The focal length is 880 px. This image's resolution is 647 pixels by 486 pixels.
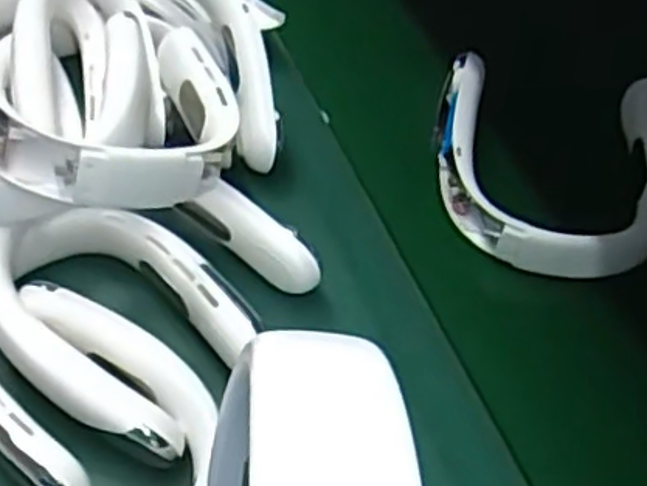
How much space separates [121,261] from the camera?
65.9cm

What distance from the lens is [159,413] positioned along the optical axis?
0.543 m

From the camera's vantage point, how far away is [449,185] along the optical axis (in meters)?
0.739

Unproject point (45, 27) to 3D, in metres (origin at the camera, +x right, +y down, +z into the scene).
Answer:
(-0.239, -0.186, 0.741)

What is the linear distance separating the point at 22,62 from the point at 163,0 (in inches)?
5.69

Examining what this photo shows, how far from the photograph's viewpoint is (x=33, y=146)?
536 mm

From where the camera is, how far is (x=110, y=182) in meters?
0.548

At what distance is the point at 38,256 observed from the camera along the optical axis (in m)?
0.657

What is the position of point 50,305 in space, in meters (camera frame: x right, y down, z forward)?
(-0.185, 0.042, 0.581)

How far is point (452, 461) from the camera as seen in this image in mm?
628

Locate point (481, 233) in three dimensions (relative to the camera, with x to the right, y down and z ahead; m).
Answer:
(0.121, -0.007, 0.715)

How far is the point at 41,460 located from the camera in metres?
0.509

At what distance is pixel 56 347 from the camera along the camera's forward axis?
554mm
